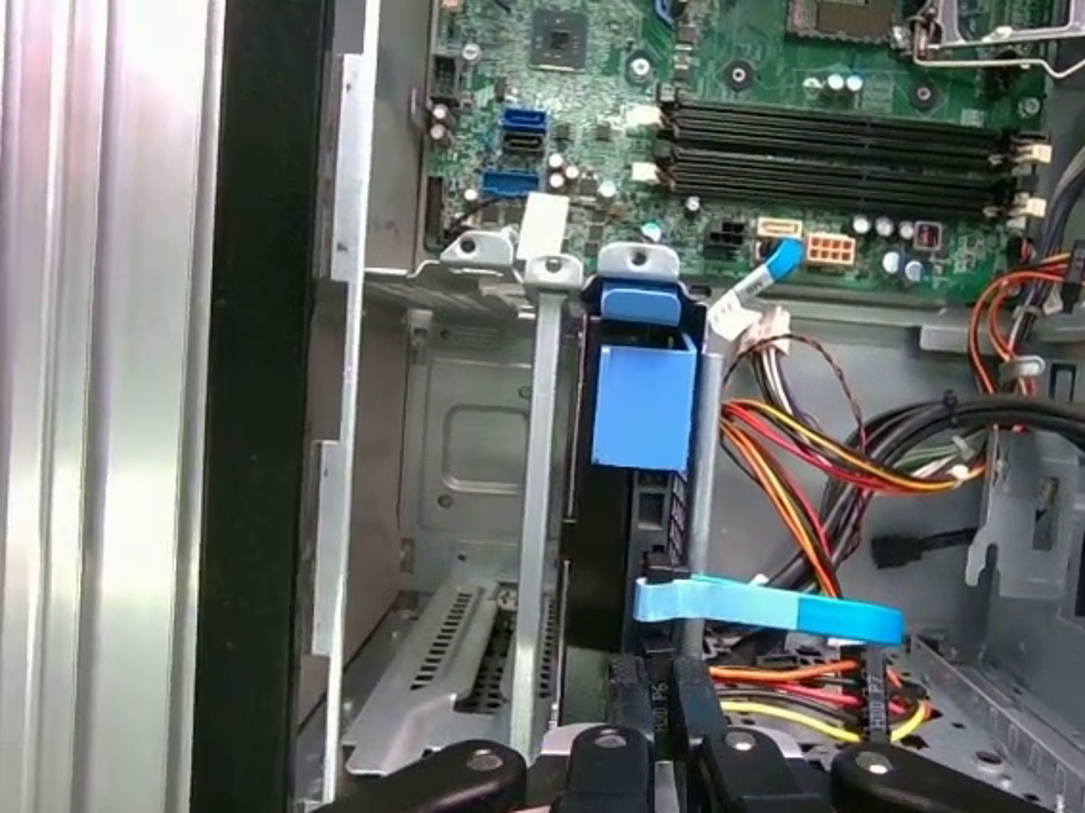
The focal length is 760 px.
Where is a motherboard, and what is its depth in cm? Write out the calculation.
Location: (722, 94)
Endpoints: (431, 80), (1042, 126)
Size in pixels = sqrt((1042 - 431)**2 + (126 - 80)**2) = 613 px
Real size ~ 24.5 cm
Depth = focal length * real size / size in pixels = 760 * 24.5 / 613 = 30.4 cm
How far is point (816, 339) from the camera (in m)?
0.318
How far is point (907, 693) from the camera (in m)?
0.276
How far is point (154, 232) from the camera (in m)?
0.314
